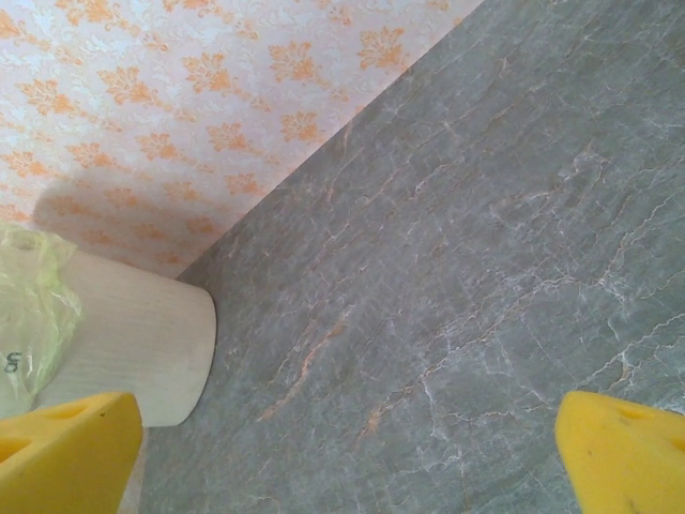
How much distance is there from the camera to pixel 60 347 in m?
0.472

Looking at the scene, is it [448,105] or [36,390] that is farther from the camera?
[36,390]

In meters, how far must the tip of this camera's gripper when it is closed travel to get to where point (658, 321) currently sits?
0.211

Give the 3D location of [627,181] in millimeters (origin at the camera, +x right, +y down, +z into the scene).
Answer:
(172, -44, 253)

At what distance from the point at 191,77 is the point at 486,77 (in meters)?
0.310

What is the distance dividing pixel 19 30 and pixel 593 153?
515 millimetres

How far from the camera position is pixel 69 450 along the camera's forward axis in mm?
72

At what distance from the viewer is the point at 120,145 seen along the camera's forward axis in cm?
53.6

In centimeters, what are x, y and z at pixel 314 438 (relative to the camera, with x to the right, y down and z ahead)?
(-3.1, 17.7, 40.0)

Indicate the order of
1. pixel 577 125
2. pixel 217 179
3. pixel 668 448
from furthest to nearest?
1. pixel 217 179
2. pixel 577 125
3. pixel 668 448

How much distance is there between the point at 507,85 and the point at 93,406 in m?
0.362

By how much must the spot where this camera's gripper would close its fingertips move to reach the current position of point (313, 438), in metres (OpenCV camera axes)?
(-0.033, 0.143, 0.308)

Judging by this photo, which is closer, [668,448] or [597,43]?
[668,448]

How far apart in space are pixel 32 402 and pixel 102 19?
1.346 feet

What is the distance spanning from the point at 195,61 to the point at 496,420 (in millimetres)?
438

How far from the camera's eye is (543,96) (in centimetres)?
31.5

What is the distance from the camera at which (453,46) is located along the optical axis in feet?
1.337

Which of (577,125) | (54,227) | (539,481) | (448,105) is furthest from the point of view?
(54,227)

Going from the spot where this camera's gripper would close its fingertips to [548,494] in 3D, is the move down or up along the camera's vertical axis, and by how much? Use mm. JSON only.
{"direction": "down", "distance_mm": 103}

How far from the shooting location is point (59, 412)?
8.0 cm

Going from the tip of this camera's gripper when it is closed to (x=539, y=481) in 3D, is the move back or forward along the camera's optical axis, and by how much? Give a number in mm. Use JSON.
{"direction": "forward", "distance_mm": 150}

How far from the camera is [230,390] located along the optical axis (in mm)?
545

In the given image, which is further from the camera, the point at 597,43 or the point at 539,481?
the point at 597,43

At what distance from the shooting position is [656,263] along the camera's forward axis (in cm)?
23.1

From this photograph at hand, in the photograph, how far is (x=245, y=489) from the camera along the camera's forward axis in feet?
1.505

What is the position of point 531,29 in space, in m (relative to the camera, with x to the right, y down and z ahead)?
(0.152, -0.184, 0.341)

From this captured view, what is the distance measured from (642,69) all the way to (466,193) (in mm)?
139
